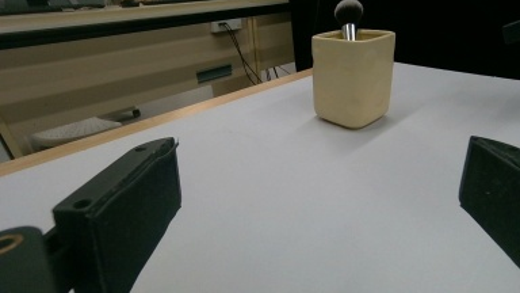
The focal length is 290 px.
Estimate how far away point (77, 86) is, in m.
1.18
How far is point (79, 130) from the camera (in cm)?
155.3
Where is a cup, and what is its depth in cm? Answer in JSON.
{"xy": [352, 75], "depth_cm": 32.9}
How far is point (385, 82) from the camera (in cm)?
35.7
